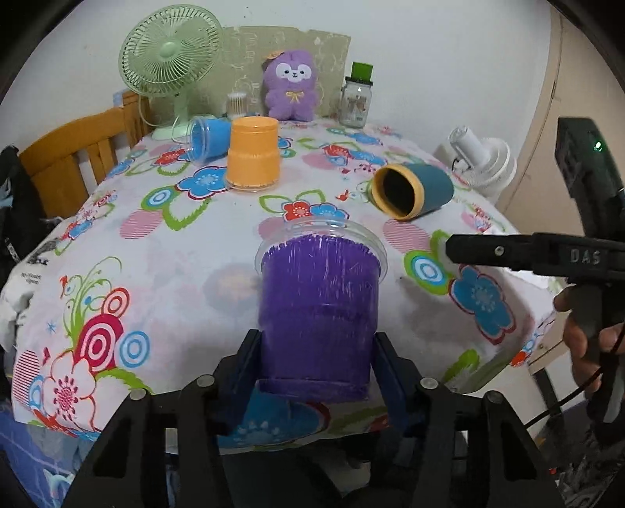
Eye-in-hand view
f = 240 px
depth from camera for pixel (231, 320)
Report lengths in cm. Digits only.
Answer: 15.2
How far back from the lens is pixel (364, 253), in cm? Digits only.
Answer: 11.6
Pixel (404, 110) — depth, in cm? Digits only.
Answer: 64.8
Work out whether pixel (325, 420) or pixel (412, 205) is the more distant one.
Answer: pixel (412, 205)
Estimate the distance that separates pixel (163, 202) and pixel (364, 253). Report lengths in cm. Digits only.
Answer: 24.6
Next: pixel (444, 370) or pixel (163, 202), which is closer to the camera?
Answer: pixel (444, 370)
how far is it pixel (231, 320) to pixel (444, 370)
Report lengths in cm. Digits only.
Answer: 15.3
